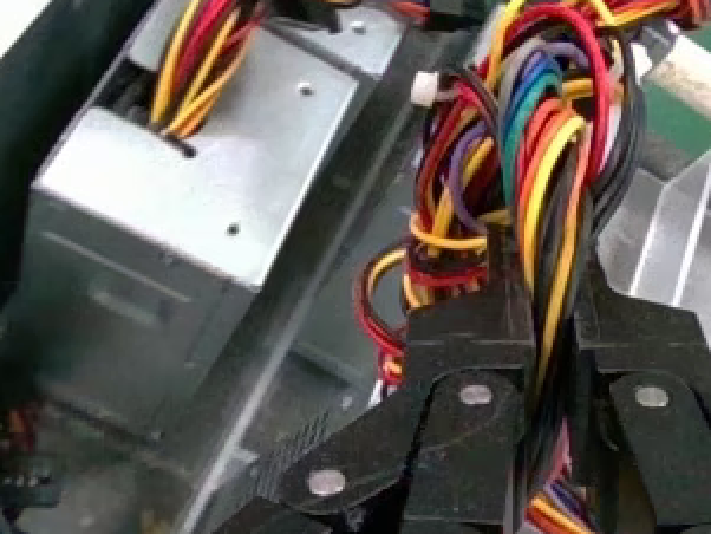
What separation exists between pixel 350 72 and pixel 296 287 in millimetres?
119

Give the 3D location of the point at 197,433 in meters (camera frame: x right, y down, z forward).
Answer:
(-0.056, 0.061, 0.385)

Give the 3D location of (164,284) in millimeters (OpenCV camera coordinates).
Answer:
(-49, 5, 279)

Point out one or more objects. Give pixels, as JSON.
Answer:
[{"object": "wires", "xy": [558, 114]}]

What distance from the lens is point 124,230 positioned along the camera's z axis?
0.859ft

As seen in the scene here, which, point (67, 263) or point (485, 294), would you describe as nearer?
point (485, 294)

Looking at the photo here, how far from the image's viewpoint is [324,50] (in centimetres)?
29.9

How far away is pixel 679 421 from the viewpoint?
106mm

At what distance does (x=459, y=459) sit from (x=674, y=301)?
1.115 feet

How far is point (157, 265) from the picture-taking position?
27.2 cm

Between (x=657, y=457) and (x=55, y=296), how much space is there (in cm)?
23.3

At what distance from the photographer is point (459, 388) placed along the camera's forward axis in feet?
0.38

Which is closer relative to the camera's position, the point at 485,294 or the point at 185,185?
the point at 485,294

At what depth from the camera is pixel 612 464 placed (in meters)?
0.11

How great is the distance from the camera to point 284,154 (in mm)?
283

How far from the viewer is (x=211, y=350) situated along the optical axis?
1.009ft

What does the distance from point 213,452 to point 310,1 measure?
19.1 cm
